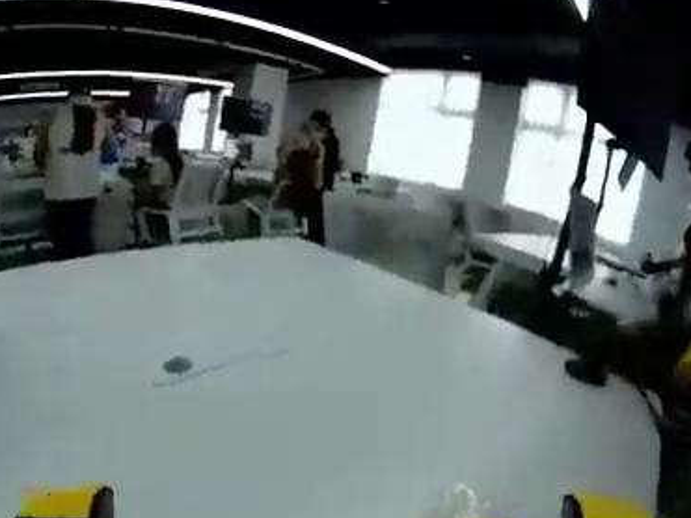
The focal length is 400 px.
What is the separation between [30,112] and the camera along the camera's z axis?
14.618 feet

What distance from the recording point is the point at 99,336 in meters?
0.51

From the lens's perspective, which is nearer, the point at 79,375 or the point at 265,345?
the point at 79,375

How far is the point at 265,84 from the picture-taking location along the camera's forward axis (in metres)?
5.71

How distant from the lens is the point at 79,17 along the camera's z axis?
10.307 feet

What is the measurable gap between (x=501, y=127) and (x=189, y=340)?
15.657 ft

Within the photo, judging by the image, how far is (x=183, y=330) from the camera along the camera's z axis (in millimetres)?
579

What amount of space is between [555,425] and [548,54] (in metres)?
4.14

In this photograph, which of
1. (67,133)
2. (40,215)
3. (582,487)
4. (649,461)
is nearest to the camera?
(582,487)

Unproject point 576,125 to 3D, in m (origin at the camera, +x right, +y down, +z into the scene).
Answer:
(2.650, -1.625, 3.831)

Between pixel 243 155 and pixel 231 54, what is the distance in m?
3.15

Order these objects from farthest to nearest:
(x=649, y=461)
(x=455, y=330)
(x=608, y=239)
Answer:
(x=608, y=239) > (x=455, y=330) > (x=649, y=461)

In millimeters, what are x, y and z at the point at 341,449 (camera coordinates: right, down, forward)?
(-3, 202, 385)

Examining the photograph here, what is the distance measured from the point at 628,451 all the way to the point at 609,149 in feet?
5.30

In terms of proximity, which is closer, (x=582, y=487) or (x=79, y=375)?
(x=582, y=487)

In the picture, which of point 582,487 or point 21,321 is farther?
point 21,321

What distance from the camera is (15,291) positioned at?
1.920 ft

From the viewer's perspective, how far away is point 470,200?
474.3 cm

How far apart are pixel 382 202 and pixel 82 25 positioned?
467.1cm

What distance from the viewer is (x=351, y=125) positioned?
5769mm

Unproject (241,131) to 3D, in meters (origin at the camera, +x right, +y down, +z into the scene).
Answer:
(-0.939, -1.187, 3.402)

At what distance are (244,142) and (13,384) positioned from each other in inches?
137.21

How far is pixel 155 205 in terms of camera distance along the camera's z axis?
251.9 cm
